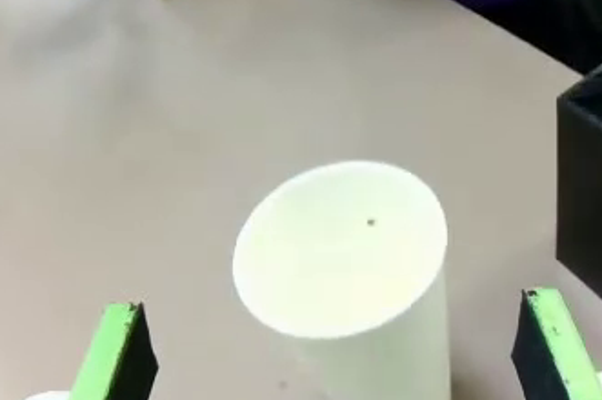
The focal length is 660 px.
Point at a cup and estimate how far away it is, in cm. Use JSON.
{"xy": [341, 251], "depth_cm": 31.7}
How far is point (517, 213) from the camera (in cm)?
44.5
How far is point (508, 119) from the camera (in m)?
0.511
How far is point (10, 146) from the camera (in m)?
0.694
